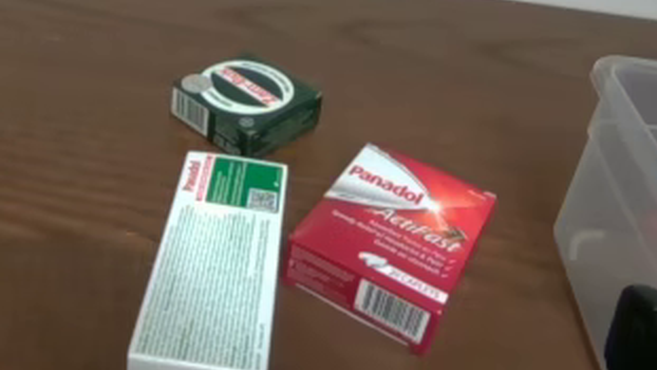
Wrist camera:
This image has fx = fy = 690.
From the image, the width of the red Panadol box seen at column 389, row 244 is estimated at 3 inches.
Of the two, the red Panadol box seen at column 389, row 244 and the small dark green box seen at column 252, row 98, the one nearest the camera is the red Panadol box.
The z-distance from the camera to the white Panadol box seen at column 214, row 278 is 11 inches.
